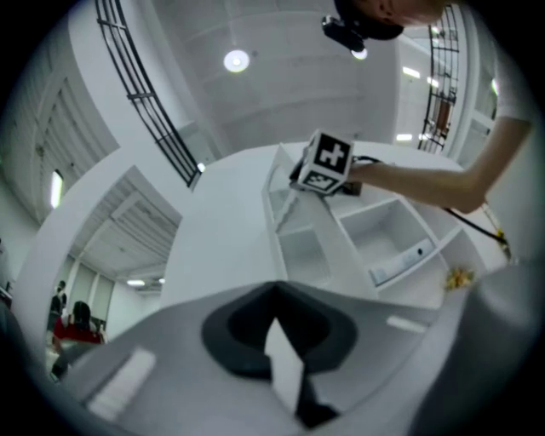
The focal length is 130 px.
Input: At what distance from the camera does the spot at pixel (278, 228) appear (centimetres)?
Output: Depth: 54.0 centimetres.
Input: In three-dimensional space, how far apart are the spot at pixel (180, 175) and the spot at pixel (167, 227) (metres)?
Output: The distance is about 0.854 metres.
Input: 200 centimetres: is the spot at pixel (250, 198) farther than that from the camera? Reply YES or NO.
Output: NO
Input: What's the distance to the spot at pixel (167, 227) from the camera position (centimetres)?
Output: 170.6 centimetres from the camera.
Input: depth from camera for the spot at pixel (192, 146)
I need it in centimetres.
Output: It's roughly 295.6 centimetres from the lens.
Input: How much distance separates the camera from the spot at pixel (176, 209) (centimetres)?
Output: That's 124.4 centimetres.
